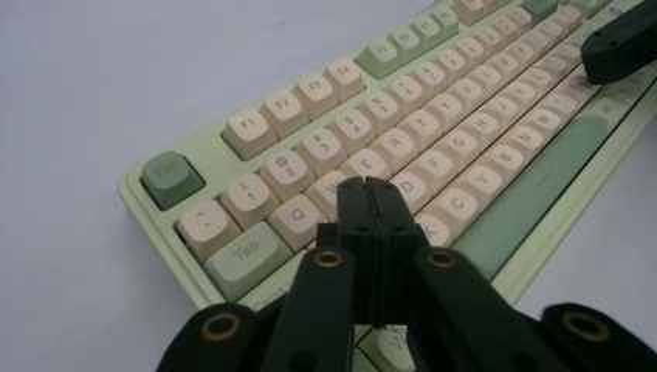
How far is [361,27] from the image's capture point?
0.853 feet

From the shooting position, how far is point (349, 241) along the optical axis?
0.08 metres

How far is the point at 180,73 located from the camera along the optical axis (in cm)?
22.1

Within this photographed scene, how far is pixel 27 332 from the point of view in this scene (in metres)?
0.13

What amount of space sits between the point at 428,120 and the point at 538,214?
0.06 metres

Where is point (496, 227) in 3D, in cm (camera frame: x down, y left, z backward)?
(1.6, -6.7, -13.4)

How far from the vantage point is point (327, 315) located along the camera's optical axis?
0.183 feet

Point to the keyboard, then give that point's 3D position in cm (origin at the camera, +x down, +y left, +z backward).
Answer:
(403, 146), at (-1.8, -3.4, -15.2)

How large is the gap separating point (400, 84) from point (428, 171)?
0.05 metres

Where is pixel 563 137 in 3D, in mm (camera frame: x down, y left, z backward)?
(-24, -116, -165)

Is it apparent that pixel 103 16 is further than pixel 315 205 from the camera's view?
Yes

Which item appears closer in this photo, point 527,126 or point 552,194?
point 552,194

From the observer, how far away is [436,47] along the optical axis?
20.0 centimetres

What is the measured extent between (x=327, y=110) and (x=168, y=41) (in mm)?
153

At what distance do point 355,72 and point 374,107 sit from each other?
2.5cm

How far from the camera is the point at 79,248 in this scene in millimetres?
150

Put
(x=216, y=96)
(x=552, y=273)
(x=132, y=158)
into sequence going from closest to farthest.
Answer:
(x=552, y=273) → (x=132, y=158) → (x=216, y=96)

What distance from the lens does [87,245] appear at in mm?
151
